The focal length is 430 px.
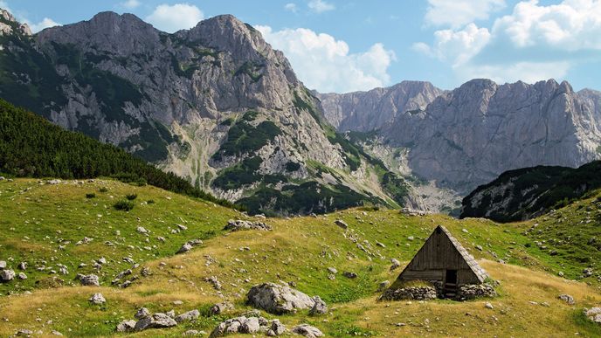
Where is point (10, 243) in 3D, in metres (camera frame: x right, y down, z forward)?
(-24.05, 6.15, 35.50)

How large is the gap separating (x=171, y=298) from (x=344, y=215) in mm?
36430

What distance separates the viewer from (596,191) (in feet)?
233

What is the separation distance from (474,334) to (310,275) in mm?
16797

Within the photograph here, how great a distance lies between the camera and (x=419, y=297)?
30938 mm

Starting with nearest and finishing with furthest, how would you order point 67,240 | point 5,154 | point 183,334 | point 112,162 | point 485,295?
point 183,334 < point 485,295 < point 67,240 < point 5,154 < point 112,162

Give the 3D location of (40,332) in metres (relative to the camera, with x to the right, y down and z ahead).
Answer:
(-12.37, 7.77, 20.41)

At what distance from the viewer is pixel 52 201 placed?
1818 inches

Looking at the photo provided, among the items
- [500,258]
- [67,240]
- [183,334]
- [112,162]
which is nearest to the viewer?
[183,334]

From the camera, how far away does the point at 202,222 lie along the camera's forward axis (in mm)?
53250

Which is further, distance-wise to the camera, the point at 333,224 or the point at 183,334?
the point at 333,224

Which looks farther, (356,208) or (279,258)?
(356,208)

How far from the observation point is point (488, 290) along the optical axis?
1187 inches

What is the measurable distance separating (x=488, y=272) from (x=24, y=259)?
37259 millimetres

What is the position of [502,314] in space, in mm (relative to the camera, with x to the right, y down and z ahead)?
(12255, 8840, 25984)

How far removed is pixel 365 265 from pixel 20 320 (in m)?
30.1

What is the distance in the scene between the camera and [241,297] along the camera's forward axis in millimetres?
29734

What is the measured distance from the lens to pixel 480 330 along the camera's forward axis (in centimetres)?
2350

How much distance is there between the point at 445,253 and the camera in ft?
110

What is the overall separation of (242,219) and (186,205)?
7836 millimetres

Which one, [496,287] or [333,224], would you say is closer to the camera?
[496,287]

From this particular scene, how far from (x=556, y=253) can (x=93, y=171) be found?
2664 inches

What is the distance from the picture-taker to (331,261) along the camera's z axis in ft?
137
